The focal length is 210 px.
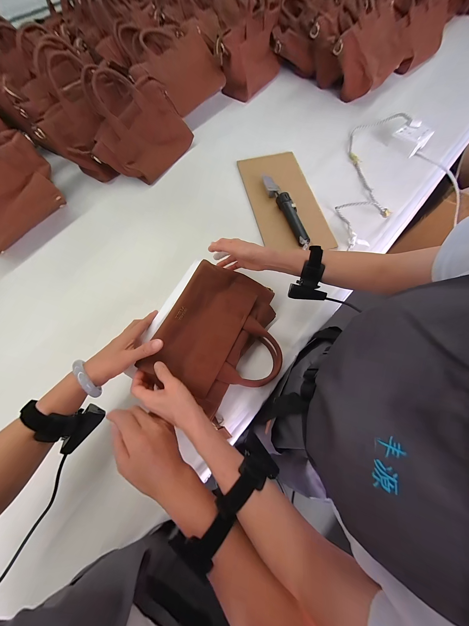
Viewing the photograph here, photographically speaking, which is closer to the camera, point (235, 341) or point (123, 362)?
point (123, 362)

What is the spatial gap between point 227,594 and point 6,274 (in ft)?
3.424

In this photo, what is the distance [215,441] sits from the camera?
0.287 metres

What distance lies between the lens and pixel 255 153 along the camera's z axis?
97.4cm

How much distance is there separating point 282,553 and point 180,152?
1028 millimetres

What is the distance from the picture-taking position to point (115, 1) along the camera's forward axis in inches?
28.13

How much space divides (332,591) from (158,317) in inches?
16.38

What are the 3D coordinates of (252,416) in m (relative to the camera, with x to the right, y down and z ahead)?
(0.036, 0.213, 0.438)

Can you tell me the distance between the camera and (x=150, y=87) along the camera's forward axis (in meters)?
0.603

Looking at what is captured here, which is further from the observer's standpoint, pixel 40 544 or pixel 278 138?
pixel 278 138

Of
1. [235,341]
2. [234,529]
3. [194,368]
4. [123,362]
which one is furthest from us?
[235,341]

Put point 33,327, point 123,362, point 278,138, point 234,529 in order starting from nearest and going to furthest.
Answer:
1. point 234,529
2. point 123,362
3. point 33,327
4. point 278,138

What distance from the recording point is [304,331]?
1.641ft

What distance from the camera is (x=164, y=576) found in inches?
11.59

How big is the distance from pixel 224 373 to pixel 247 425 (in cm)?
12.7

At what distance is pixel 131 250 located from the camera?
0.860m

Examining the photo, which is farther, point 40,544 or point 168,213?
point 168,213

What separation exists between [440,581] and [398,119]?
1.058 meters

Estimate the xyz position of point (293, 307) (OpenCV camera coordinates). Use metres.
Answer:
(0.140, -0.013, 0.507)

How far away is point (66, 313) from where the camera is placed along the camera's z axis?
2.809 ft

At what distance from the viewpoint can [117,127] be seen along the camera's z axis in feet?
1.987

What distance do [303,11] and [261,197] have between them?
30.78 inches

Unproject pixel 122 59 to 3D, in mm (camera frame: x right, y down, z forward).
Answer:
(-381, -860, 723)
